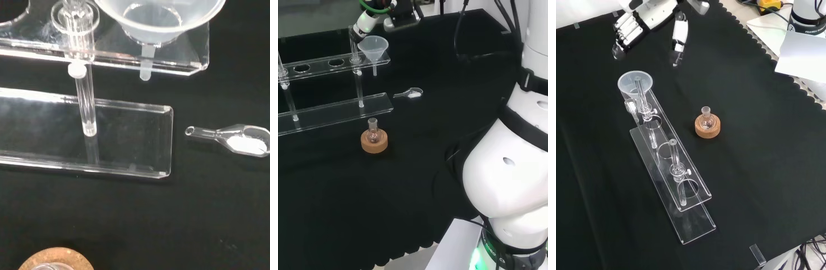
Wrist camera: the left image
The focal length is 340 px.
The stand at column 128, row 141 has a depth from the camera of 413 mm.
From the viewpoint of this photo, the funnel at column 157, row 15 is 262 mm away.
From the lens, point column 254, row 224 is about 376 mm away.
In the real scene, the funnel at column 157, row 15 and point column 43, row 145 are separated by 214 mm, point to point.
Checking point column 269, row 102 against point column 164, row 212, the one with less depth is point column 164, row 212.
